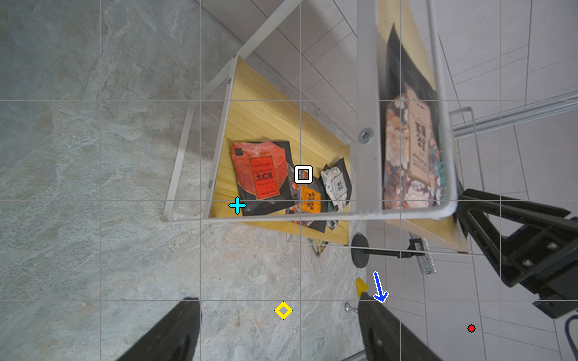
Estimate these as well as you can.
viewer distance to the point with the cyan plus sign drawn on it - 9 inches.
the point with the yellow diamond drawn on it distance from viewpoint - 18 inches.
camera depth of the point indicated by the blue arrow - 29 inches.
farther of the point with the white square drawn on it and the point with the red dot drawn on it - The point with the red dot drawn on it.
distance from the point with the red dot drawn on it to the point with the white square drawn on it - 27 inches.
